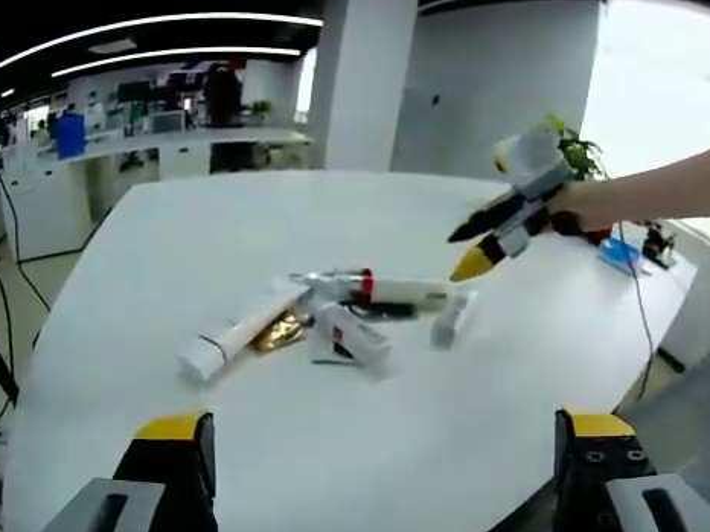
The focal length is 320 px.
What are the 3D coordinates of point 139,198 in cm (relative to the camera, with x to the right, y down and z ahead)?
(-62.5, -19.7, 76.6)

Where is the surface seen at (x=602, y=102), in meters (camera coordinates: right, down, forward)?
(1.777, -1.230, 1.613)

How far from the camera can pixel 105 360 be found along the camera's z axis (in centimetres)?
26.8

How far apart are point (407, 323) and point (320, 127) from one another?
2776 millimetres

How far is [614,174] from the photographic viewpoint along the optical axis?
1674 mm

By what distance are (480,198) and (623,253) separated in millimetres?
583

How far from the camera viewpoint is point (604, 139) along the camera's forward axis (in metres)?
1.684

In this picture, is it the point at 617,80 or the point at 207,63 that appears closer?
the point at 617,80

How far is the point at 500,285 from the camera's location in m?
0.518

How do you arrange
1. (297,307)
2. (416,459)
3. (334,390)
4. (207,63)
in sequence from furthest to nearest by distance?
1. (207,63)
2. (297,307)
3. (334,390)
4. (416,459)

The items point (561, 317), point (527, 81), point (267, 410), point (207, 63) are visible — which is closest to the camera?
point (267, 410)

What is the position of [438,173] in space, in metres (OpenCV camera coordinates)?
(0.863, -0.984, 3.225)

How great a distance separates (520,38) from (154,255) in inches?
121.90

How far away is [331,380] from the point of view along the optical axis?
303mm

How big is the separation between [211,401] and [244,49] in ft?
19.198

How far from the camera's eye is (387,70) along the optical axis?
2591mm

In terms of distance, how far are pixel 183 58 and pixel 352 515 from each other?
6079mm

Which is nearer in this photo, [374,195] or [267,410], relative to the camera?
[267,410]

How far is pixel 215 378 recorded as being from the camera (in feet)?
0.927

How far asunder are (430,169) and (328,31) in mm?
1820

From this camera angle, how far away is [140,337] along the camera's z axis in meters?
0.311

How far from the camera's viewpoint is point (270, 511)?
175mm

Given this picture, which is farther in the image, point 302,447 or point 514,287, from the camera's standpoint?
point 514,287
